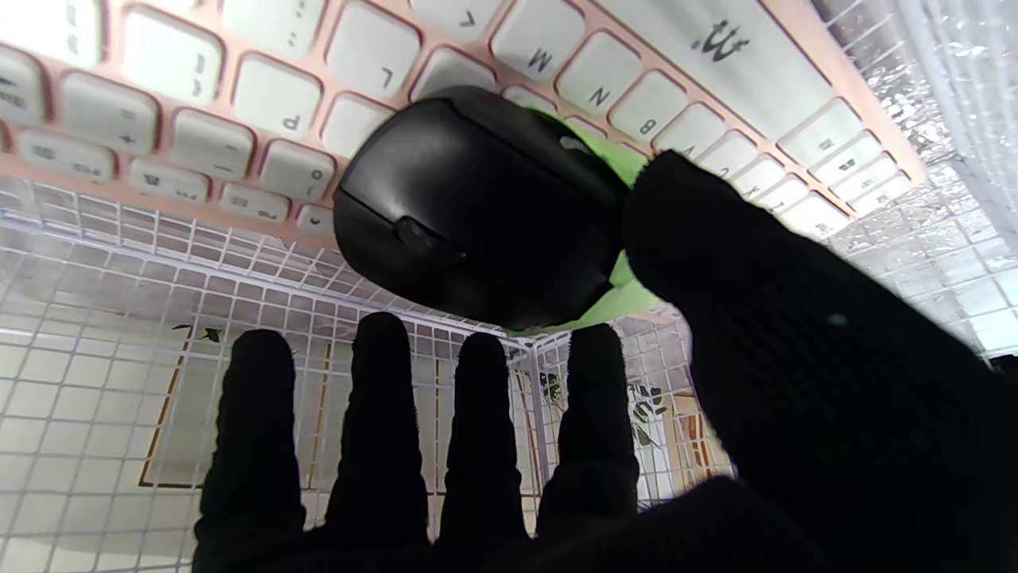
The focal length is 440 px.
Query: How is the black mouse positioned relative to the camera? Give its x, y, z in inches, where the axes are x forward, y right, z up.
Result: 3.8, -0.1, 0.8
